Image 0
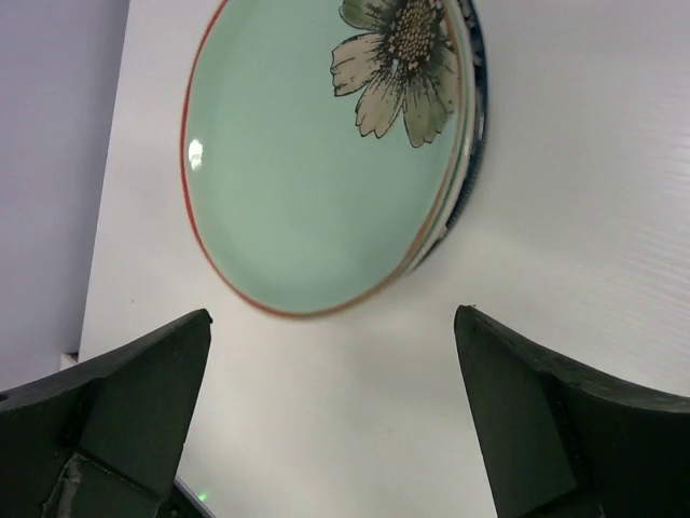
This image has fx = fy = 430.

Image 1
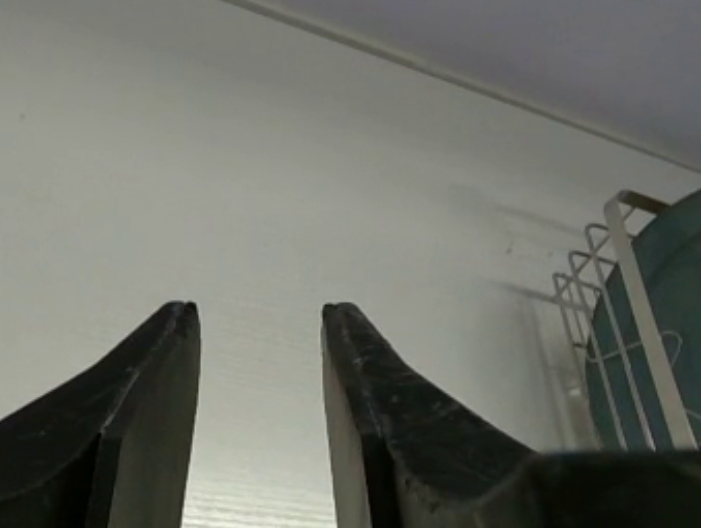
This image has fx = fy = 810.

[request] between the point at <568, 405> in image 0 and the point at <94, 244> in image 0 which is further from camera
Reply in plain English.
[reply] Farther: the point at <94, 244> in image 0
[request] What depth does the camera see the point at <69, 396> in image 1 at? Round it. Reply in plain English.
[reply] Its depth is about 10 centimeters.
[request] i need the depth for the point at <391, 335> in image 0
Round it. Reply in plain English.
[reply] About 29 centimeters from the camera.
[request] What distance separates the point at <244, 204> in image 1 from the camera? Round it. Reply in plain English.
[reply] Close to 56 centimeters.
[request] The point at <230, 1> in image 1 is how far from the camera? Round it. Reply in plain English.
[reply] Estimated at 71 centimeters.
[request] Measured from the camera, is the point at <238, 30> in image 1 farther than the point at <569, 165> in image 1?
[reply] no
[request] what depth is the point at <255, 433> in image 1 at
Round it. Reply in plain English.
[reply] Close to 46 centimeters.
